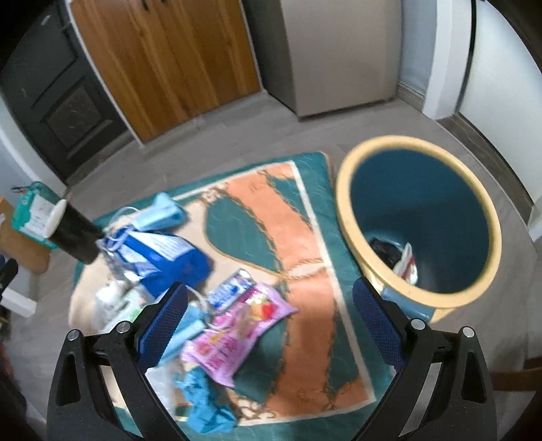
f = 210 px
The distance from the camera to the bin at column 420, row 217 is 34.3 cm.
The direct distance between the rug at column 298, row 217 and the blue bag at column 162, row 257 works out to 16.8 cm.
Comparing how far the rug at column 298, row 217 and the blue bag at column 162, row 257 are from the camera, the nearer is the blue bag.
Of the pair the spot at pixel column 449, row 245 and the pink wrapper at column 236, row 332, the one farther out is the spot at pixel column 449, row 245.
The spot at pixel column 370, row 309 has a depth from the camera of 8.7 cm.
